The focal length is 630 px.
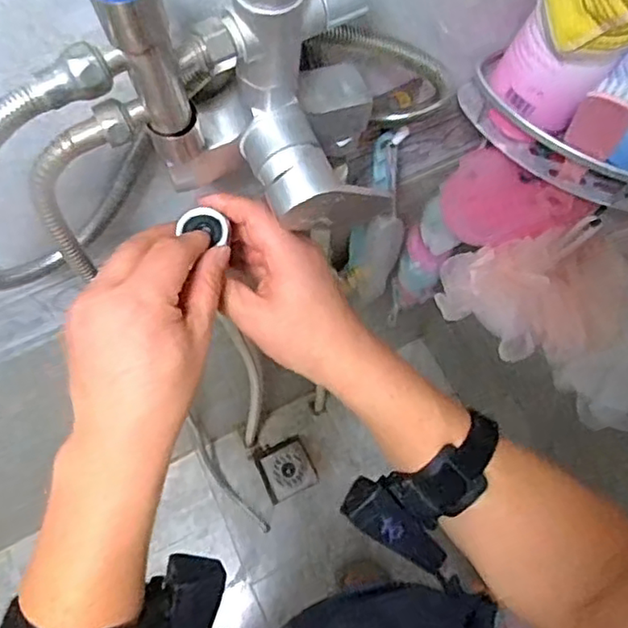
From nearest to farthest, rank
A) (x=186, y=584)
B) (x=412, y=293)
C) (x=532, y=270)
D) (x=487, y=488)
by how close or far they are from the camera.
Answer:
(x=186, y=584)
(x=487, y=488)
(x=532, y=270)
(x=412, y=293)

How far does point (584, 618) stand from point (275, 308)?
0.251 m

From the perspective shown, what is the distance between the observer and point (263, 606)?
1.302 meters

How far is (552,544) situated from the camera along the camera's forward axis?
0.383 meters

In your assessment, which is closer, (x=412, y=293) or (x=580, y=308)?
(x=580, y=308)

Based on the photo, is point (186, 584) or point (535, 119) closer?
point (186, 584)

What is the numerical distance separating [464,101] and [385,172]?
0.302 feet

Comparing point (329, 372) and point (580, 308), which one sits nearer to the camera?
point (329, 372)

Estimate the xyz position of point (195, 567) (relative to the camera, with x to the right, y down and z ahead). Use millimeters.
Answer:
(-67, 142, 366)

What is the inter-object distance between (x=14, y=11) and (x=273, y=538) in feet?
4.002

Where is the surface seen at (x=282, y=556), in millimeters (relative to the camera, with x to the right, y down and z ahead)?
(-64, 491, 1328)

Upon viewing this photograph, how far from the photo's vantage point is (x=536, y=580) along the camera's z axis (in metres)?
0.388

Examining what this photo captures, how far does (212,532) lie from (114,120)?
1169 mm

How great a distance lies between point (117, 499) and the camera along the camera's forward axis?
315 mm

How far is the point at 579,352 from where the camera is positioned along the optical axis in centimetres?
56.4

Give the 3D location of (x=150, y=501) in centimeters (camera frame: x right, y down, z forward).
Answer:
(-8.3, 9.4, 32.6)

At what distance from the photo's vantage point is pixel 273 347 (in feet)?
1.287

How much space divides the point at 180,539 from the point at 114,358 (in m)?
1.094

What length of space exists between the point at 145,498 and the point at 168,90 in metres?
0.201

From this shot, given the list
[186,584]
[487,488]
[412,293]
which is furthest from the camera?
[412,293]

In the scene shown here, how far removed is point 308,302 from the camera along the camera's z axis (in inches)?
14.99

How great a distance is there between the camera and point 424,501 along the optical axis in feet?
1.352

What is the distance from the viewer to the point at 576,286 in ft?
1.769
